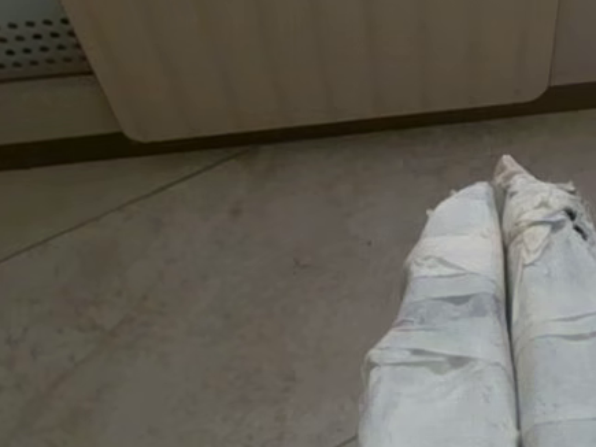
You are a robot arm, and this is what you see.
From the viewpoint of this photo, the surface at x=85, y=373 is 829 millimeters away.
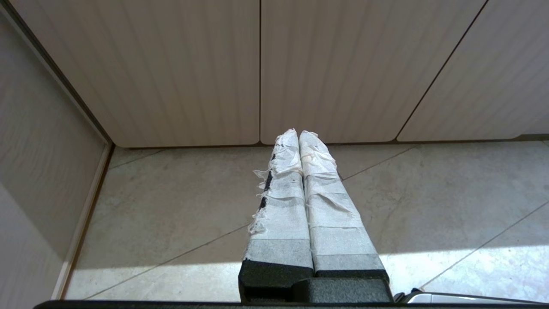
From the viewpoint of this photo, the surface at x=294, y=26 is 521 millimeters away.
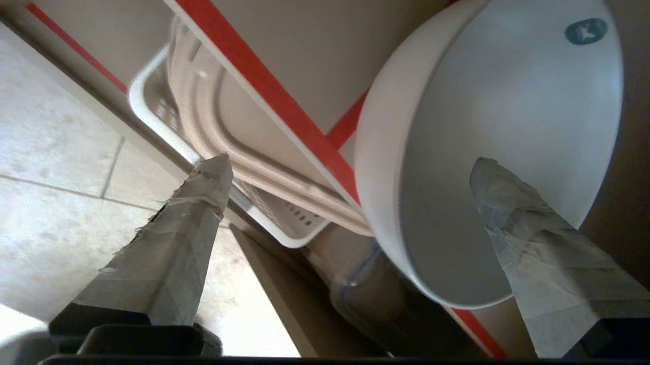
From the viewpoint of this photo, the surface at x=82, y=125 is 512 millimeters away.
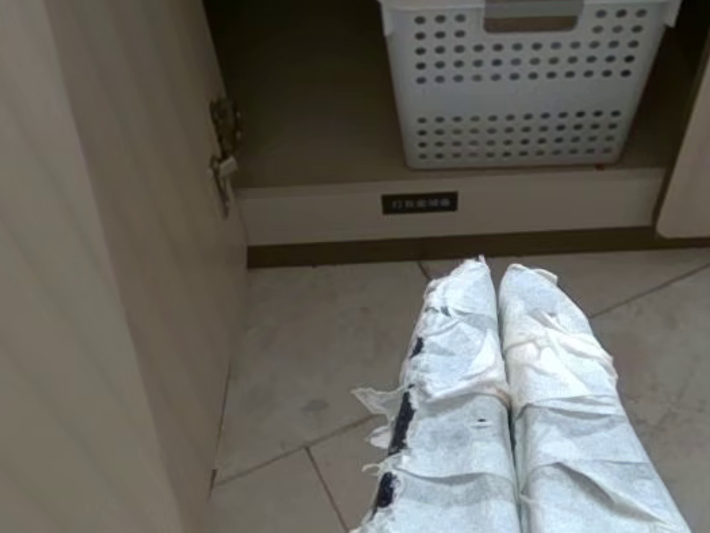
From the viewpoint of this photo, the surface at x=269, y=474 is 792 millimeters away.
